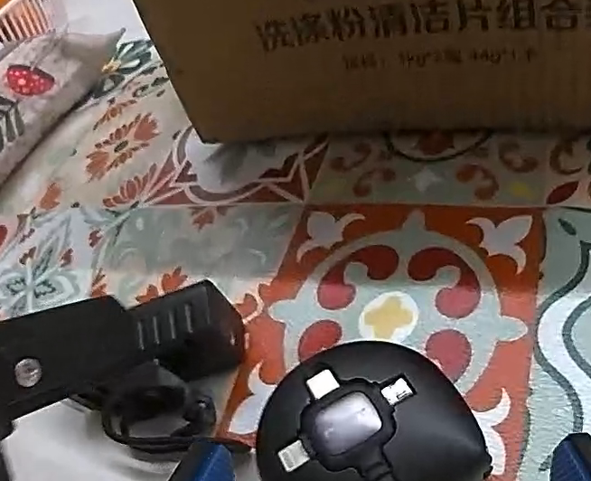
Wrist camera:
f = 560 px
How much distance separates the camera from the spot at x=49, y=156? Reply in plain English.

The depth at the spot at x=49, y=156 is 13.6 in.

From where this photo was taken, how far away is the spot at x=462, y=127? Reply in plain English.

The distance from the camera to the spot at x=462, y=127 is 8.3 in.

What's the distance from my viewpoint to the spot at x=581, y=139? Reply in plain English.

The spot at x=581, y=139 sits 7.7 in from the camera.

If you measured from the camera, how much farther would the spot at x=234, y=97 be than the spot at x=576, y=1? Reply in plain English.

The offset in depth of the spot at x=234, y=97 relative to the spot at x=576, y=1 is 3.1 in.

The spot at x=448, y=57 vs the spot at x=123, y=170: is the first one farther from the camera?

no

